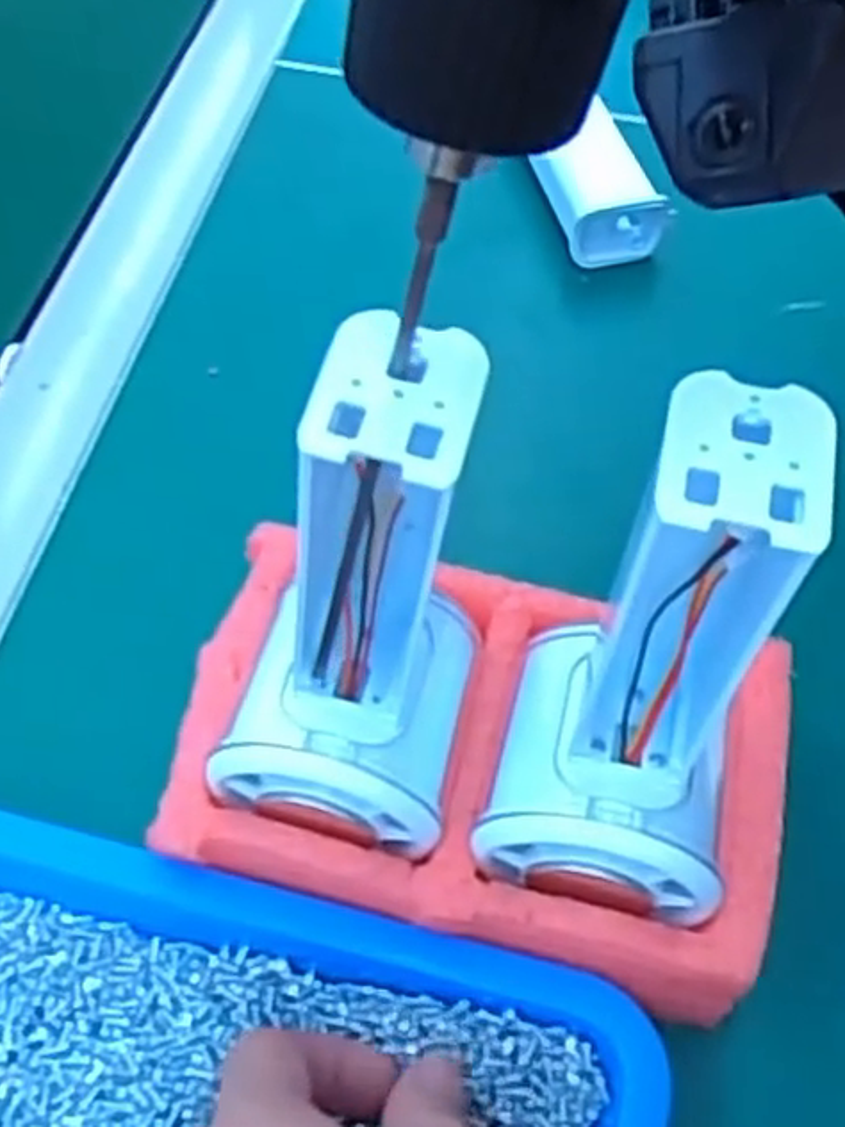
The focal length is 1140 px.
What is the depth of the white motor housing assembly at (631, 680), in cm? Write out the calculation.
Endpoints: (745, 382), (586, 898)
True size: about 10.6 cm
Apparent size = sqrt((745 - 586)^2 + (898 - 382)^2) = 540 px
Depth = focal length * true size / apparent size = 1140 * 10.6 / 540 = 22.4 cm
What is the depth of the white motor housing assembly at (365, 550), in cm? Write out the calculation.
Endpoints: (452, 329), (318, 821)
True size: about 10.5 cm
Apparent size = sqrt((452 - 318)^2 + (821 - 329)^2) = 510 px
Depth = focal length * true size / apparent size = 1140 * 10.5 / 510 = 23.5 cm
